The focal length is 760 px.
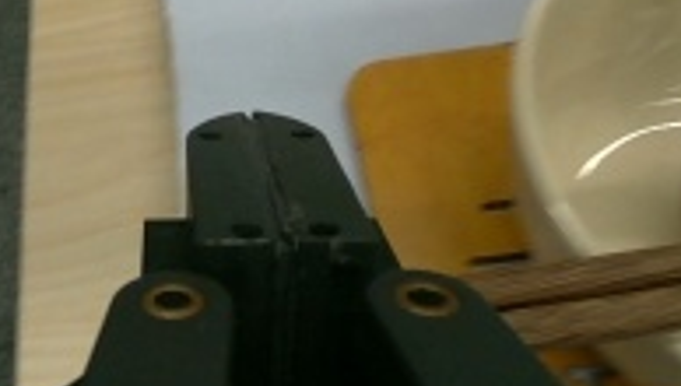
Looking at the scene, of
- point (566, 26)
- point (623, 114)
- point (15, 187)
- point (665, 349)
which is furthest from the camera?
point (15, 187)

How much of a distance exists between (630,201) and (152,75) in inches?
6.01

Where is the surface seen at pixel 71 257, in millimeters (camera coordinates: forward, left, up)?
(229, 83, -21)

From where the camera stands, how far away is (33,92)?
0.257 meters

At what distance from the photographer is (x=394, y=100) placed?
0.232m

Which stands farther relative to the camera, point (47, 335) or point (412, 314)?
point (47, 335)

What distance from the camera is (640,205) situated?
0.209m

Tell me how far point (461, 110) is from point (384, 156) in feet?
0.090

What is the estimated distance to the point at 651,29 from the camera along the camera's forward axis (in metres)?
0.200

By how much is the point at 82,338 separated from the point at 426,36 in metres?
0.141

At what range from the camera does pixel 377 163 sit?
223 mm

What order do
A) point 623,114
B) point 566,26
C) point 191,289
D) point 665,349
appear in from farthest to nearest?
1. point 623,114
2. point 566,26
3. point 665,349
4. point 191,289

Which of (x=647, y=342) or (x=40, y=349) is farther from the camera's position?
(x=40, y=349)

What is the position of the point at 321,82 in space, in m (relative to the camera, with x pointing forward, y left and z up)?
(0.239, 0.007, 0.035)

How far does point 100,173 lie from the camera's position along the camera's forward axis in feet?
0.797

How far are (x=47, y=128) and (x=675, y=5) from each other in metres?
0.189

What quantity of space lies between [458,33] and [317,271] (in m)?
0.183

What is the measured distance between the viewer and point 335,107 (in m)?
0.235

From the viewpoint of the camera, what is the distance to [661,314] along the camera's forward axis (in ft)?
0.336

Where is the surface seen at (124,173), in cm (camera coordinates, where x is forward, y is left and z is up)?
(24.3, 7.1, 0.6)

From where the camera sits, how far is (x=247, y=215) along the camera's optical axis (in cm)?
8.4

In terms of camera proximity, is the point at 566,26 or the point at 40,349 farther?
the point at 40,349

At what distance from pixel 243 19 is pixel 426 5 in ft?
0.196
